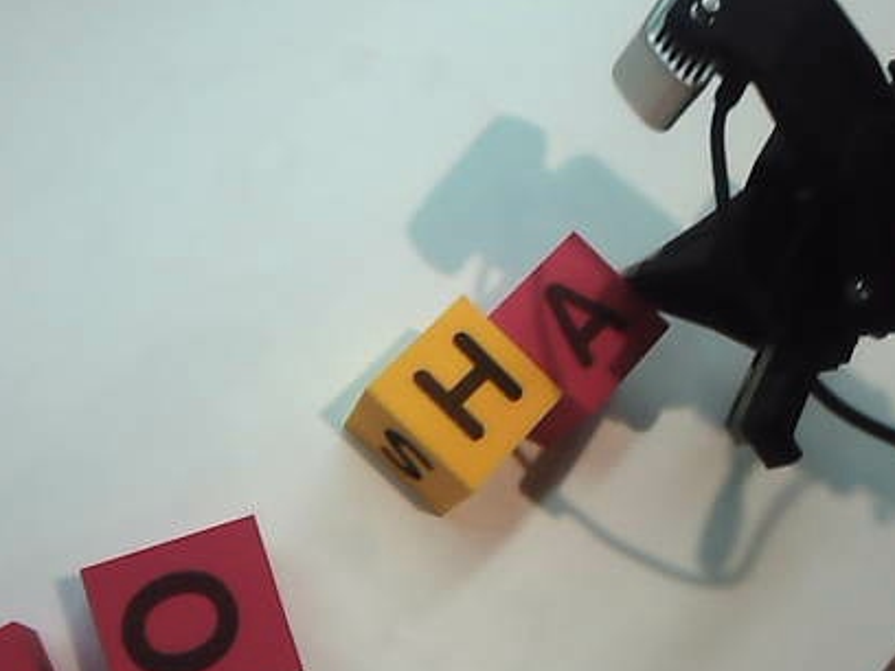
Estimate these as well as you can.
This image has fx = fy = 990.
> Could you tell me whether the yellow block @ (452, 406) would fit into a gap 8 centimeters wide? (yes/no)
yes
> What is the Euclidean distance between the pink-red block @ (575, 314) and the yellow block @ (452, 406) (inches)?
Best guess: 2.4 inches.
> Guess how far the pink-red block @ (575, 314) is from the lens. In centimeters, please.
It's roughly 35.8 centimeters from the lens.
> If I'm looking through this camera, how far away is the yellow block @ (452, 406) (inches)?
Close to 12.9 inches.
